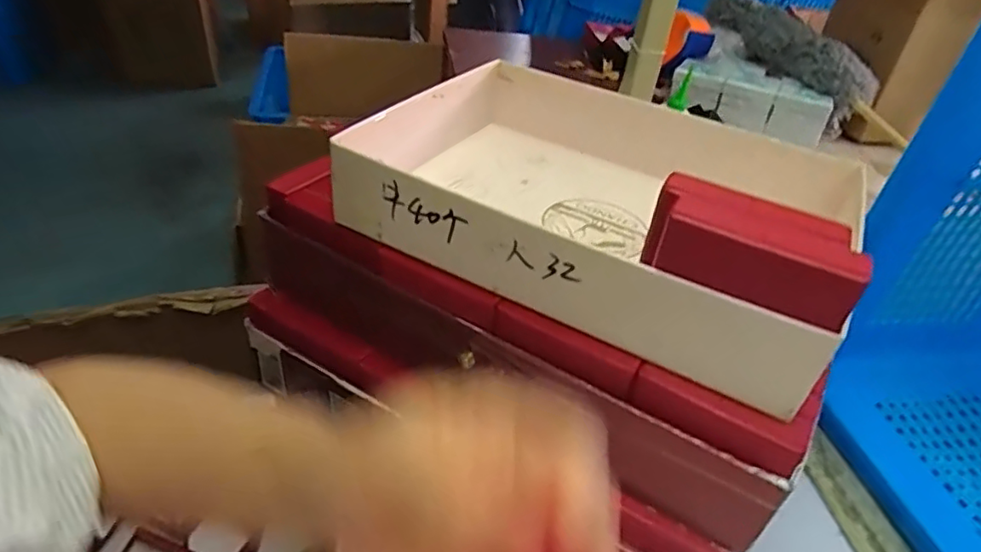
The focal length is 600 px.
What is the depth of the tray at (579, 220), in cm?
42.8
